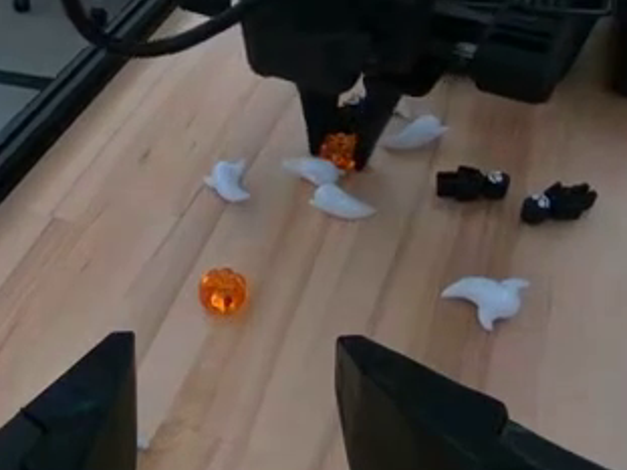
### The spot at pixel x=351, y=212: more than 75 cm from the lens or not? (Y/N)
N

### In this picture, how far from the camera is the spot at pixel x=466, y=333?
About 29 cm.

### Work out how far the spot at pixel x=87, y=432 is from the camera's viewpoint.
Approximately 7 cm.

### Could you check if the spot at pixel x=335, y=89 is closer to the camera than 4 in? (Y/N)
N

